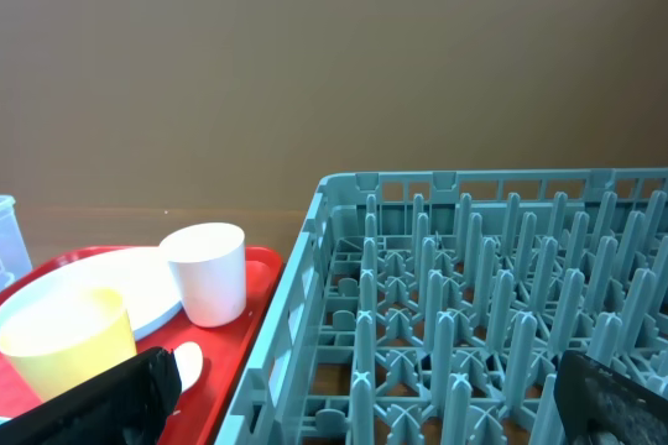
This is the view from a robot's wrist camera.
Forward distance along the gripper's pointing direction, fingertips to the red tray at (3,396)?
a. 158 mm b. 346 mm
a. 158 mm
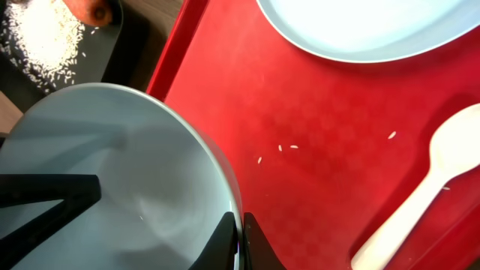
Forward distance along the gripper's pointing direction, fingertips to the spoon?
a. 54 mm b. 79 mm c. 37 mm
b. 79 mm
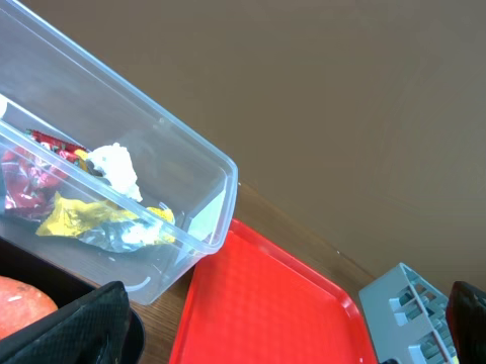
Forward distance along the gripper's pointing direction, fingertips to the carrot?
a. 524 mm b. 264 mm c. 133 mm d. 67 mm
d. 67 mm
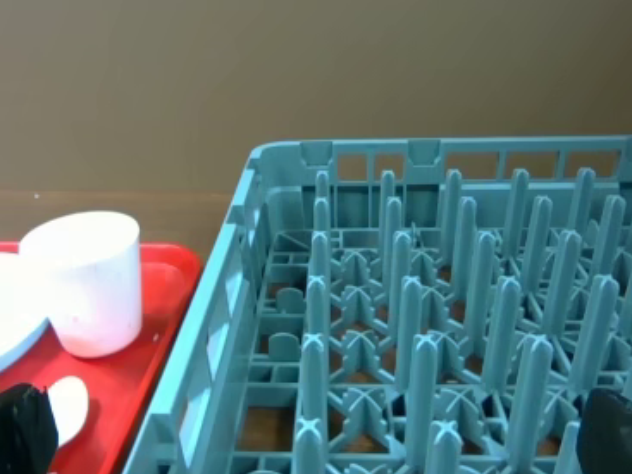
Forward distance along the gripper's pointing direction, fingertips to the cup at (81,247)?
a. 65 mm b. 255 mm c. 103 mm d. 162 mm
b. 255 mm
